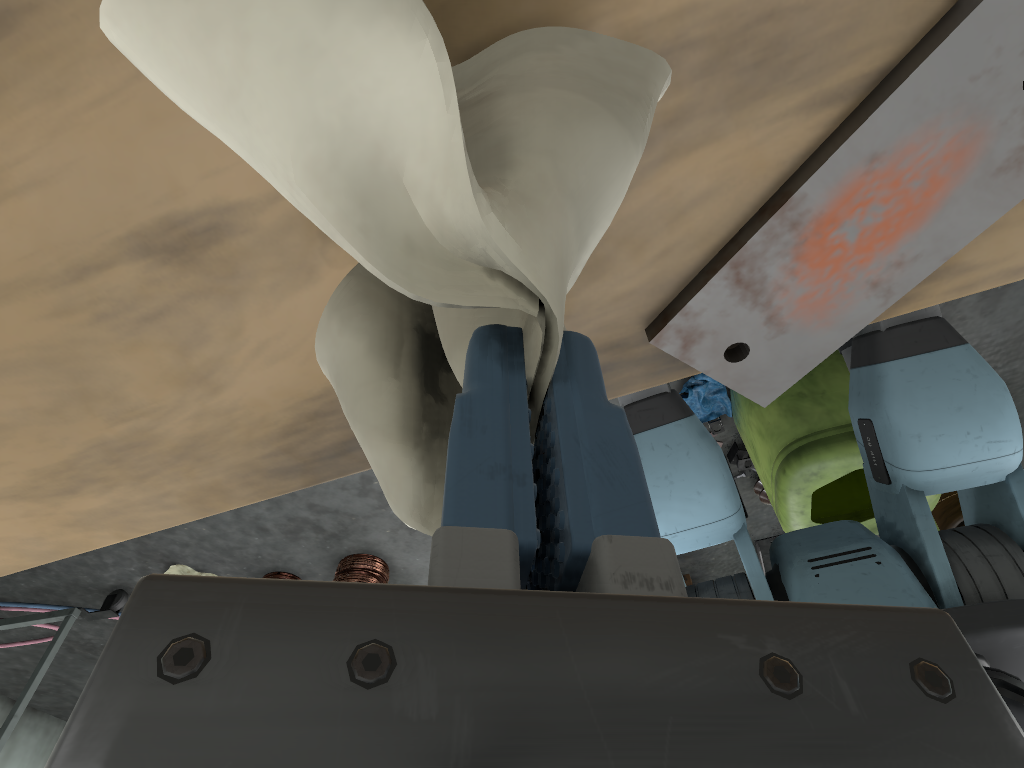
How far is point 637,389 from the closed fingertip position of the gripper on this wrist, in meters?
0.226

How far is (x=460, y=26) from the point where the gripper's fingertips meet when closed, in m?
0.167

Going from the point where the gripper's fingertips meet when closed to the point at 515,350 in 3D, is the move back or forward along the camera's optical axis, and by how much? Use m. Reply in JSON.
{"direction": "back", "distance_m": 0.019}

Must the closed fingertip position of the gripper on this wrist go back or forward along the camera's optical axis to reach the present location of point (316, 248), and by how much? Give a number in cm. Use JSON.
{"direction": "forward", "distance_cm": 14.9}

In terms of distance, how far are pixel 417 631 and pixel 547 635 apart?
0.014 m

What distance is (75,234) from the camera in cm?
27.3

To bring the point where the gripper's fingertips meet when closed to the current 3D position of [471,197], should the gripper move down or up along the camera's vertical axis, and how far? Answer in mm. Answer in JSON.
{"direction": "up", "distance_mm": 33}

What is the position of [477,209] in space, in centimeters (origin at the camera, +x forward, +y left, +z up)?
(9.5, 0.6, 2.9)

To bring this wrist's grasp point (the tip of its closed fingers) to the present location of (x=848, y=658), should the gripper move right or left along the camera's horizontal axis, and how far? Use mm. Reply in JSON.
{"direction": "right", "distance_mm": 36}

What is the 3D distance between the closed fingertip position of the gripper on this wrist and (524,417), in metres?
0.033

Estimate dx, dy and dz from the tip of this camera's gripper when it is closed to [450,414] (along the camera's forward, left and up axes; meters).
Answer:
(0.067, 0.023, -0.008)

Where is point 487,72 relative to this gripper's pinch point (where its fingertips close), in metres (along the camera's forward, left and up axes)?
(0.059, 0.010, 0.104)

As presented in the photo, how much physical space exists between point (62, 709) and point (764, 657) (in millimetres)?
3793

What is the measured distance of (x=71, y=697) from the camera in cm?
269.5

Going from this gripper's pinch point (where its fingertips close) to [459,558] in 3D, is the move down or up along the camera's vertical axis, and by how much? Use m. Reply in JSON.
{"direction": "down", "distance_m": 0.020}

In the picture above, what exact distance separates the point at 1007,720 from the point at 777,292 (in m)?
0.254

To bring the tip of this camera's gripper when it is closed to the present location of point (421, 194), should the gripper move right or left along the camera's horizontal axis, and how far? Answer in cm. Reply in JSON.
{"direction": "left", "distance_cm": 1.8}

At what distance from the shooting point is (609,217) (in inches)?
5.22

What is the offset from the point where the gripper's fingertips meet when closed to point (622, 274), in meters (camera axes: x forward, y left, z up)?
(0.163, -0.054, 0.058)

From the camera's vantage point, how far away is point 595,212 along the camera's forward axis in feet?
0.400
